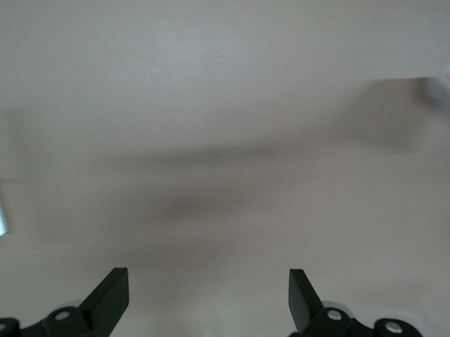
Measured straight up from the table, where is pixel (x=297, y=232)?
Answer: 0.0 in
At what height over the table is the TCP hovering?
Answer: 13.9 in
